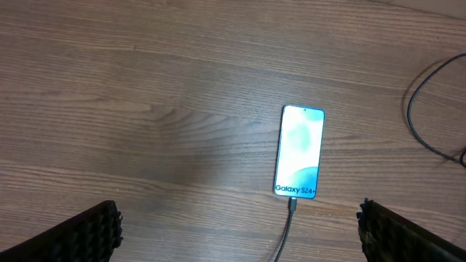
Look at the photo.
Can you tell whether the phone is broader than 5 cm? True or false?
True.
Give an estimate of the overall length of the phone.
15.5 cm.
